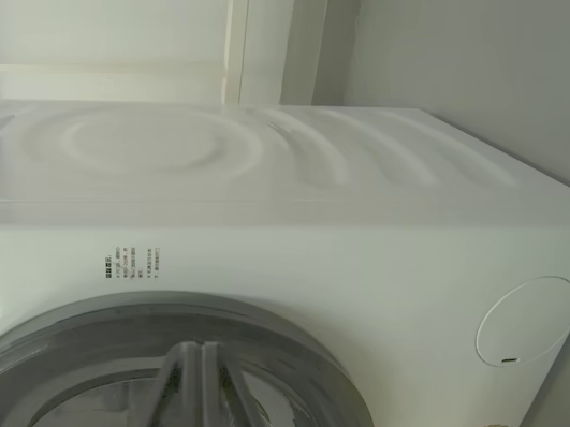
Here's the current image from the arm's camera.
Prompt: So which is further, pixel <135, 270> or pixel <450, 82>?
Response: pixel <450, 82>

Prompt: So which is further, pixel <539, 71> or pixel <160, 285>?
Response: pixel <539, 71>

Prompt: So which is further, pixel <274, 0> or pixel <383, 217>?
Response: pixel <274, 0>

Prompt: the camera and pixel <107, 82> less than 70 centimetres apart? True or false?
Response: false

